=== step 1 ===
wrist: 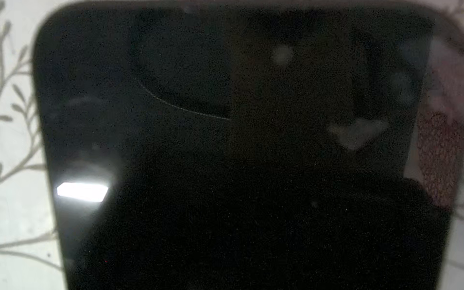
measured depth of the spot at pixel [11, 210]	11 cm.
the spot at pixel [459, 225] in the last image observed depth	9 cm.
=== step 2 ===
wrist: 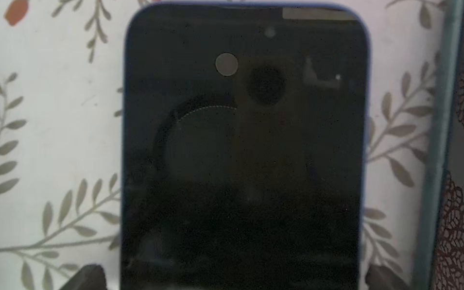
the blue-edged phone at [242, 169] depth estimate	10 cm.
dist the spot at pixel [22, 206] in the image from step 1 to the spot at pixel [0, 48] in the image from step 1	5 cm.
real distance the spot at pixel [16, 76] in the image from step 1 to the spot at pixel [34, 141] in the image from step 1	2 cm.
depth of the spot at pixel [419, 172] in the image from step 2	10 cm.
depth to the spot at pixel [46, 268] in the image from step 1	11 cm.
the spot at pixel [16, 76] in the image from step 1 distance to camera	9 cm.
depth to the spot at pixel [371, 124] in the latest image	10 cm.
